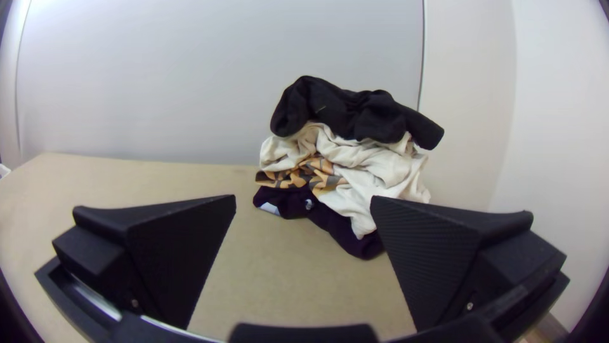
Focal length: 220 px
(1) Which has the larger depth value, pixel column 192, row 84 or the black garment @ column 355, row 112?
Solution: pixel column 192, row 84
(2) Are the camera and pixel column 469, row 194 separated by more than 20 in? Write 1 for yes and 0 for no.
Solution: 1
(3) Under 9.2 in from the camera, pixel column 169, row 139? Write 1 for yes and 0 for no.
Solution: 0
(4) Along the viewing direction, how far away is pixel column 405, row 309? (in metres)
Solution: about 0.170 m
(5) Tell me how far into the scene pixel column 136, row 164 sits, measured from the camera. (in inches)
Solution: about 18.3 in
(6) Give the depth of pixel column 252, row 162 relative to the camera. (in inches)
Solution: about 24.2 in
